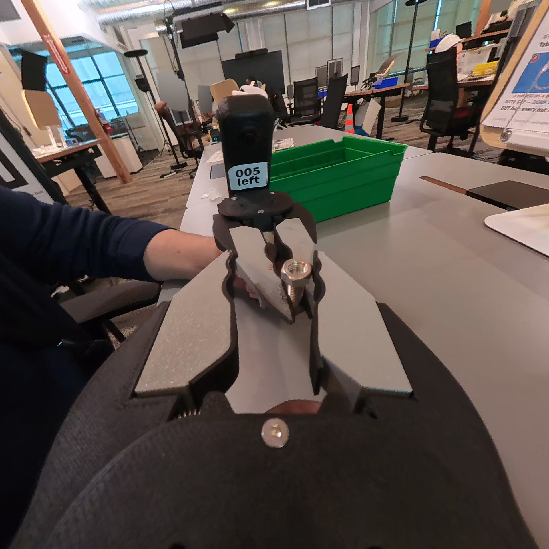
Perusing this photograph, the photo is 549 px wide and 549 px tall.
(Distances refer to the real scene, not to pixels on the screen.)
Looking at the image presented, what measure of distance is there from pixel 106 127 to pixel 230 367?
5725 mm

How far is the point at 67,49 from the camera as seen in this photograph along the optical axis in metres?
4.472

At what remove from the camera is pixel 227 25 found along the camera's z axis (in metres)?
1.280

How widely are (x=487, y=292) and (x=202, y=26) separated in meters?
1.762

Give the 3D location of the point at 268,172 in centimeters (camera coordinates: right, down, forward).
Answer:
(-0.6, -10.3, 23.3)

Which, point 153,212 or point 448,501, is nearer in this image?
point 448,501

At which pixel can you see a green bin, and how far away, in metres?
[341,175], 0.400 metres

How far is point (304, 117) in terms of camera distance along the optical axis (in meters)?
4.427

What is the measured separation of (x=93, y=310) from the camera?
1.459 feet

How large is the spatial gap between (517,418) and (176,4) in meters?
6.755

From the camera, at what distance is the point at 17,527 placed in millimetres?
189

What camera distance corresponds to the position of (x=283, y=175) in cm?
56.7

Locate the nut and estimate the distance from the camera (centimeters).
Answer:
(296, 271), 13.6 centimeters

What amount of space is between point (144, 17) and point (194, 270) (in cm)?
708.4

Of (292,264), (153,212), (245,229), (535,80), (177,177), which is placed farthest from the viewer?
(177,177)

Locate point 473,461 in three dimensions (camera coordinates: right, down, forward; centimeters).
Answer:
(4.2, 4.0, 4.9)

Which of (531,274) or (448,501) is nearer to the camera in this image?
(448,501)

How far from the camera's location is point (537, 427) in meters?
0.162

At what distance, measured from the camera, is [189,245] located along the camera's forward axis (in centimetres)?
34.7
